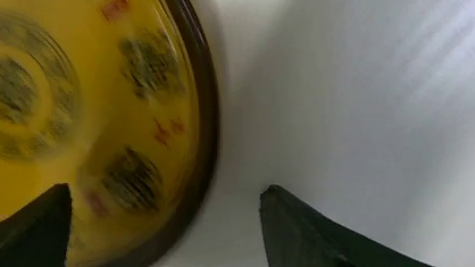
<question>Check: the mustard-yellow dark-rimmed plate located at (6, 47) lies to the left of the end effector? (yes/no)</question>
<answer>yes</answer>
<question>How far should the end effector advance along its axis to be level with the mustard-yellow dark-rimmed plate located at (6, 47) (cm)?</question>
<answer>approximately 3.5 cm</answer>
